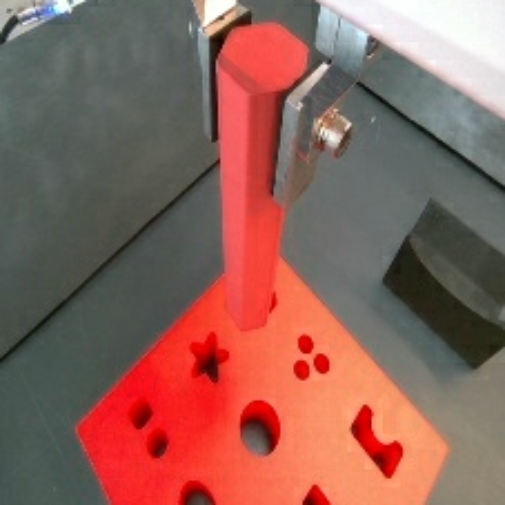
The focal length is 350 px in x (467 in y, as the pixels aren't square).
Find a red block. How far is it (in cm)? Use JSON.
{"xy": [256, 70], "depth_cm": 11.9}
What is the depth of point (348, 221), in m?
0.463
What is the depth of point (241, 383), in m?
0.312
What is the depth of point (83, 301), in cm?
39.8
